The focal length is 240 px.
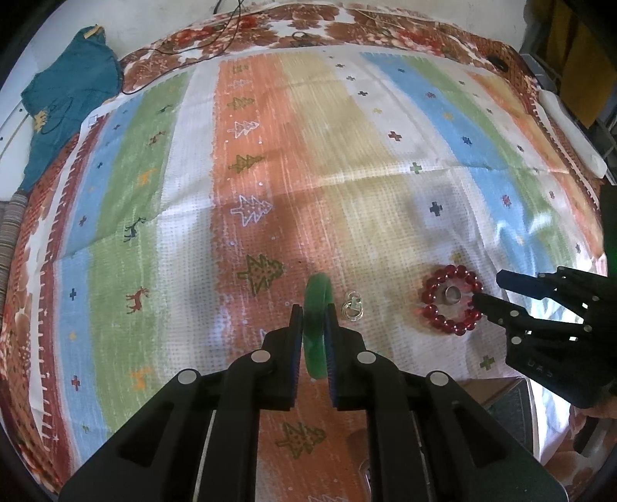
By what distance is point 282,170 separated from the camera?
0.247 meters

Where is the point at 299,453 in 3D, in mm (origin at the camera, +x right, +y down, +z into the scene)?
(-11, 163, 144)

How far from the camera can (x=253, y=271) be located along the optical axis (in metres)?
0.204

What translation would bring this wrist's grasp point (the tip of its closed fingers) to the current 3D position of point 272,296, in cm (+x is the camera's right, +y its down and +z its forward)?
(-3.4, 0.1, 6.6)

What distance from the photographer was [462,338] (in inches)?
7.30

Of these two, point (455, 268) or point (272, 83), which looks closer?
point (455, 268)

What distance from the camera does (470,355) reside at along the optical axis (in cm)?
17.9

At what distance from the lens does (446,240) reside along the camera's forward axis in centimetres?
22.0

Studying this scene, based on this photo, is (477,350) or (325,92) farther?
(325,92)

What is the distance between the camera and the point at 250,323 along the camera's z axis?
0.609 ft

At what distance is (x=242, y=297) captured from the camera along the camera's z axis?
0.637 feet

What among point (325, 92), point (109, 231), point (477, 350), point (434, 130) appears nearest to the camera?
point (477, 350)

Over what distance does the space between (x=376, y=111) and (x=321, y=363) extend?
0.333 meters

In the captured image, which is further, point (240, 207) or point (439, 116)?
point (439, 116)

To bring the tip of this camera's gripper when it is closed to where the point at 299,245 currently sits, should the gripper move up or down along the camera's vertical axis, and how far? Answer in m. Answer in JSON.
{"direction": "up", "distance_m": 0.044}

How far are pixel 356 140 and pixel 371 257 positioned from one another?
152mm

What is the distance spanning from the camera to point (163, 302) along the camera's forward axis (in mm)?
188

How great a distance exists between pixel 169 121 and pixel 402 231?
1.225ft

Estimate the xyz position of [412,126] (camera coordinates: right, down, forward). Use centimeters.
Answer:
(14.4, -18.5, 28.2)

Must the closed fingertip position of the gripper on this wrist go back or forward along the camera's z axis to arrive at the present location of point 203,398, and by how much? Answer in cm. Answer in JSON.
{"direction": "back", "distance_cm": 7.2}

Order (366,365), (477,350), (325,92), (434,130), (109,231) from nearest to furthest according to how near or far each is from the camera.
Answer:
(366,365), (477,350), (109,231), (434,130), (325,92)

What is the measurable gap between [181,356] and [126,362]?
0.239ft

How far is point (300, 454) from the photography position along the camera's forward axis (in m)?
0.144

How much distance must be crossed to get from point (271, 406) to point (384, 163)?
261mm

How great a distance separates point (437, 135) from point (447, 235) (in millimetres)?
168

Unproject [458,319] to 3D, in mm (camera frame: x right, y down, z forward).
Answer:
(141, 63, 192)

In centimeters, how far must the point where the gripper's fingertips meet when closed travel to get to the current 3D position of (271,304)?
7.2
